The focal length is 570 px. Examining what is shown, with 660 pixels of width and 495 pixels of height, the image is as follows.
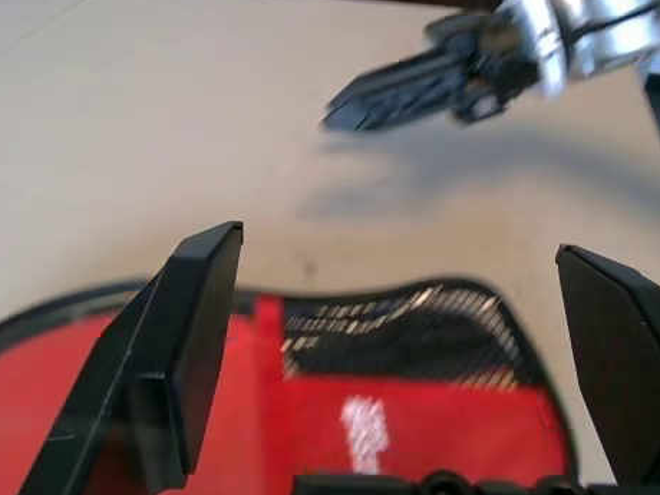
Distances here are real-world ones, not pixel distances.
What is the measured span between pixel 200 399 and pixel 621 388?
0.071 meters

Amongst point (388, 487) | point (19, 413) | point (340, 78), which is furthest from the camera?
point (340, 78)

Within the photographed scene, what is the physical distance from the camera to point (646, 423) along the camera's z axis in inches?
3.42

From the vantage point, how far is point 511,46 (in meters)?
0.326

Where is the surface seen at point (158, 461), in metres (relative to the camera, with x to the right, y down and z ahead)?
(-0.025, 0.032, 0.086)

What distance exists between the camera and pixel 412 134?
45.5 centimetres

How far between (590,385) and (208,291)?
0.073 metres

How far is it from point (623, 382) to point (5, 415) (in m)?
0.265

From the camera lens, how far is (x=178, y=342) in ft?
0.277

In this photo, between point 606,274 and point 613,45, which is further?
point 613,45

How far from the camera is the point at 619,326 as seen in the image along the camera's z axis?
0.098 m

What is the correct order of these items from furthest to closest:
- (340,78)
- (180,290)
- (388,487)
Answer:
(340,78) → (180,290) → (388,487)

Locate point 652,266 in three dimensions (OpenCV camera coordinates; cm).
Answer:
(20.0, 1.2, 34.4)

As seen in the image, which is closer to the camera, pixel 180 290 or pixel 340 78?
pixel 180 290

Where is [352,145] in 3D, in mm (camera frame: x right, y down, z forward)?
(18, -80, 443)

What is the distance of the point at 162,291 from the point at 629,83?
0.550 m

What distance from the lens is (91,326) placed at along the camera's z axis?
29.8 cm

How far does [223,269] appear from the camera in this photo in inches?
4.39

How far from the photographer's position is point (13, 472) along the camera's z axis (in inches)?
9.62

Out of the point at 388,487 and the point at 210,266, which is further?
the point at 210,266

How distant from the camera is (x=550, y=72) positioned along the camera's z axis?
32.8 centimetres

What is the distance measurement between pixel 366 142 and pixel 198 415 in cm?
37.1
